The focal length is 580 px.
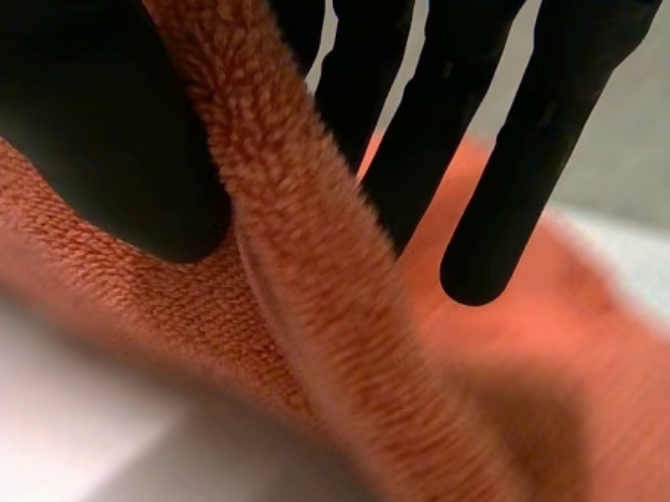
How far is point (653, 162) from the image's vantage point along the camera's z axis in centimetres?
57.5

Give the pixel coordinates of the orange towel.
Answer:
(315,334)

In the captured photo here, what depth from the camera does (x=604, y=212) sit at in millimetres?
599

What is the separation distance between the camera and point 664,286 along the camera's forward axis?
387mm

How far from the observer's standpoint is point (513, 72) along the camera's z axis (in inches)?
23.58

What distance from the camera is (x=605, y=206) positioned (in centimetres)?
59.8

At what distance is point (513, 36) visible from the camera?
0.591 m

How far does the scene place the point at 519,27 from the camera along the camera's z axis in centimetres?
58.7

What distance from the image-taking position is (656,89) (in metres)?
0.561
